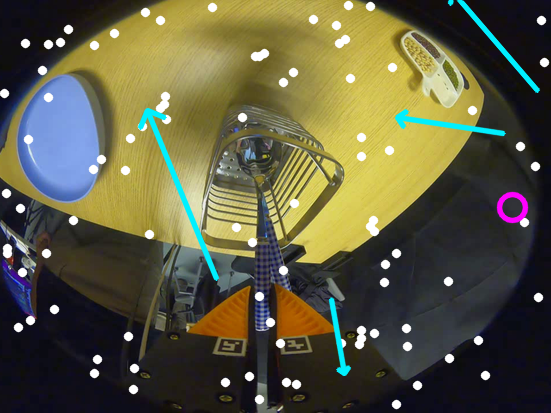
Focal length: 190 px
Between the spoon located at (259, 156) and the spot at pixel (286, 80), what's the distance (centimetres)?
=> About 9.5 centimeters.
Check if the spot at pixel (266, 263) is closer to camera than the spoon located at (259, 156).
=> Yes.
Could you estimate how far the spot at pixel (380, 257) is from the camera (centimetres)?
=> About 71.8 centimeters.
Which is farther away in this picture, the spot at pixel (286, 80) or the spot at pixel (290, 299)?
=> The spot at pixel (286, 80).
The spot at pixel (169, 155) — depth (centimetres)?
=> About 17.6 centimeters.
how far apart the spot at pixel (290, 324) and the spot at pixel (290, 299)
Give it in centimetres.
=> About 2.8 centimeters.
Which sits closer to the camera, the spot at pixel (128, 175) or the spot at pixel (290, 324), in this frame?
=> The spot at pixel (290, 324).
